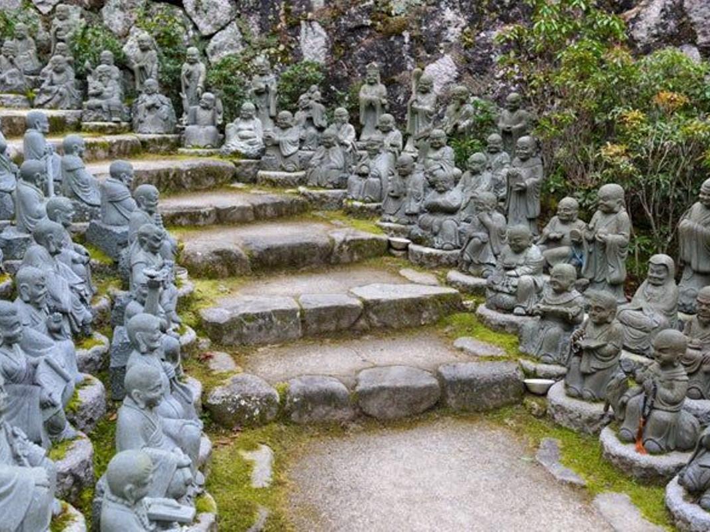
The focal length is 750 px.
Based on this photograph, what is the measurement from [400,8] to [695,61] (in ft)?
22.6

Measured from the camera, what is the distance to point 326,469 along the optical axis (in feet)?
22.2

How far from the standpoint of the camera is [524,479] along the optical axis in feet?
21.8

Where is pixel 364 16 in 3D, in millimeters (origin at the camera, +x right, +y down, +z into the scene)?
(210, -5827, 17406)

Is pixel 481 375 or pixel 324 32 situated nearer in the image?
pixel 481 375

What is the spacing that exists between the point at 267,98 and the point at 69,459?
36.9 feet

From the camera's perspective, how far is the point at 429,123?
14.4m

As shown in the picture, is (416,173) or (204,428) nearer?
(204,428)

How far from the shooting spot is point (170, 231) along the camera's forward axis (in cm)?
1132

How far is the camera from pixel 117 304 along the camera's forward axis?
7.13 m

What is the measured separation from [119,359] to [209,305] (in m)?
2.25

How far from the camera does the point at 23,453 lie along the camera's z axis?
4.39 metres

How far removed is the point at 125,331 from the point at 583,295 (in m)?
5.21

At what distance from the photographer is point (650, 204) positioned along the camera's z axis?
11062 millimetres

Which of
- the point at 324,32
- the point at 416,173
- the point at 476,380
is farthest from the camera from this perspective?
the point at 324,32

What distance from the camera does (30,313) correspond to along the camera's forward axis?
586cm

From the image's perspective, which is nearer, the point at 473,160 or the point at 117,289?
the point at 117,289

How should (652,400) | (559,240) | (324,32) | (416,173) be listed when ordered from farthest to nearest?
(324,32) > (416,173) > (559,240) > (652,400)

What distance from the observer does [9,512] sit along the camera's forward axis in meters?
3.99

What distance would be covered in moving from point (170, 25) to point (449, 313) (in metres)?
12.0

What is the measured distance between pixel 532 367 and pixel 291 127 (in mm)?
7894

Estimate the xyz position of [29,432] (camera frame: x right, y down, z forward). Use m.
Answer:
(-2.25, 1.15, 5.17)

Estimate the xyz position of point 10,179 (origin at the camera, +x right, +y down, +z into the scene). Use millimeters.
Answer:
(-4285, -1083, 9289)
